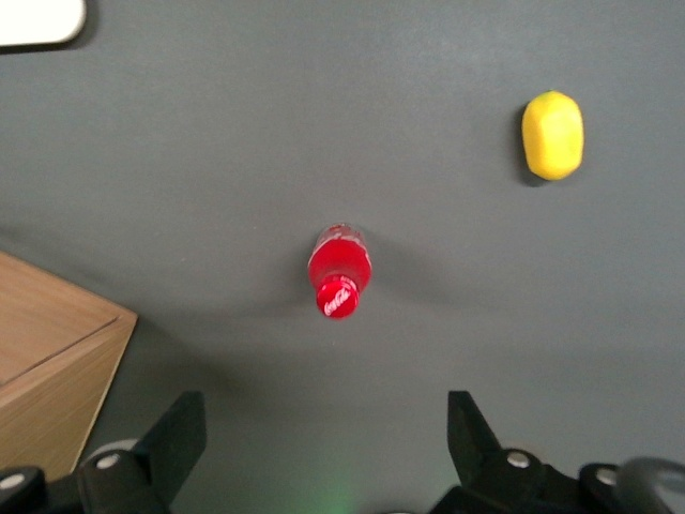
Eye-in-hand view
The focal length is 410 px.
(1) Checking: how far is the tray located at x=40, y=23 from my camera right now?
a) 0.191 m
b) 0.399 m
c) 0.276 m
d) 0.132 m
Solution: b) 0.399 m
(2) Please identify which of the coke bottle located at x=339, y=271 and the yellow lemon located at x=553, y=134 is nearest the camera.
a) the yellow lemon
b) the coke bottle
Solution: b) the coke bottle
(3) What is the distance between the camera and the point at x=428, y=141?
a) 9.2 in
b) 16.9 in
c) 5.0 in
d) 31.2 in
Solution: b) 16.9 in
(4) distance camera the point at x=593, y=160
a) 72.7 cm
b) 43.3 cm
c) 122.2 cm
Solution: b) 43.3 cm
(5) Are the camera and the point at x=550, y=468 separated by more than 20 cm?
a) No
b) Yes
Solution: a) No
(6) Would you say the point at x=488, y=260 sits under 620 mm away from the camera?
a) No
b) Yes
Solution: b) Yes
